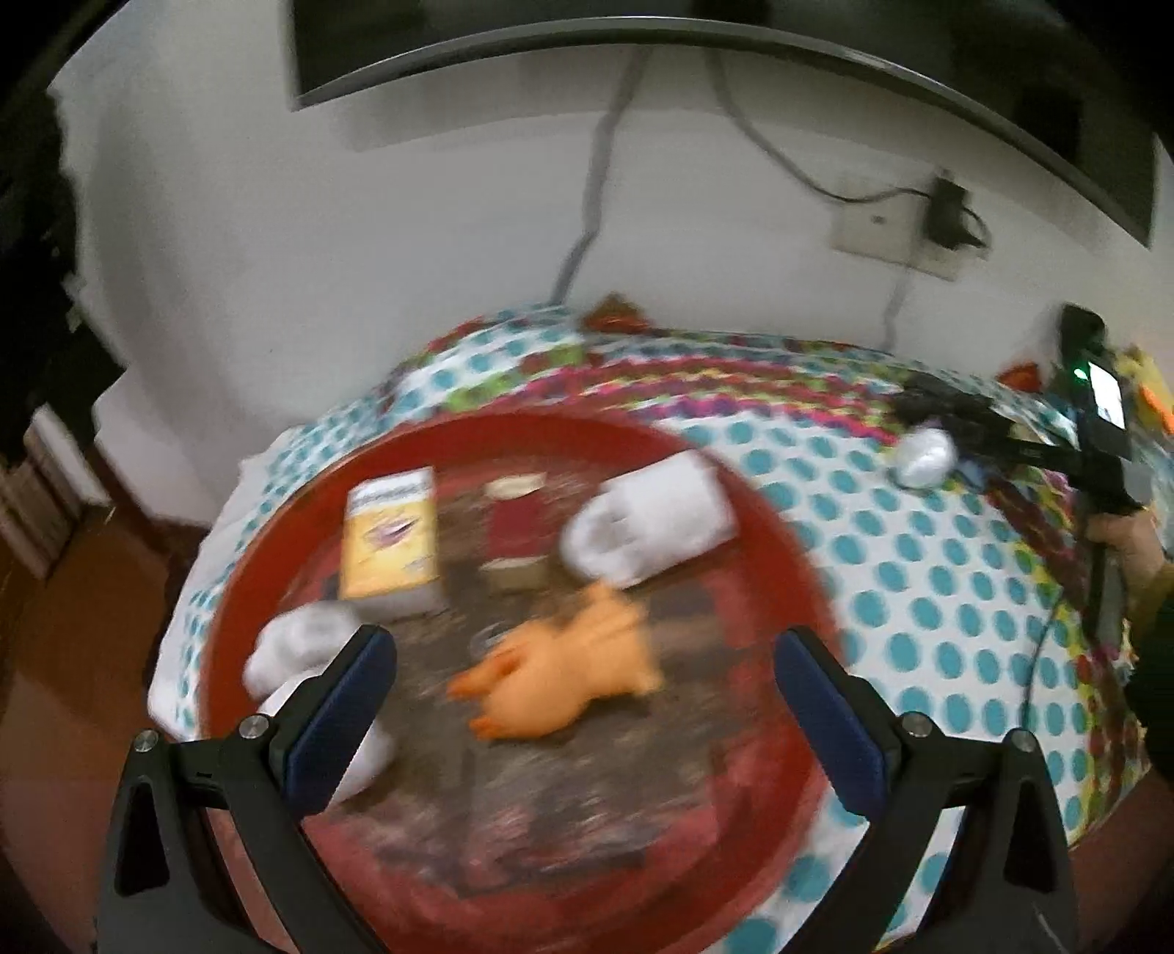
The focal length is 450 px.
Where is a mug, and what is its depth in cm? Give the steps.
Pixel: (652, 517)
Edges: (563, 560), (721, 486)
Span in pixels = √((721 − 563)² + (560 − 486)²) = 174 px
True span ≈ 9.1 cm
Distance from the camera = focal length × true span / span in pixels = 450 × 9.1 / 174 = 23.5 cm
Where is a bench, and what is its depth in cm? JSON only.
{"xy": [916, 609], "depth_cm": 21.5}
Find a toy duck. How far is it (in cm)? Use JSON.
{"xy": [565, 674], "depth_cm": 17.0}
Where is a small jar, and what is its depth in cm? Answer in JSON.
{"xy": [513, 531], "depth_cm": 23.6}
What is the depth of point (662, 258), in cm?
41.2
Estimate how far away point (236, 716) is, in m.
0.167
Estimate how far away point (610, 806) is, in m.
0.162
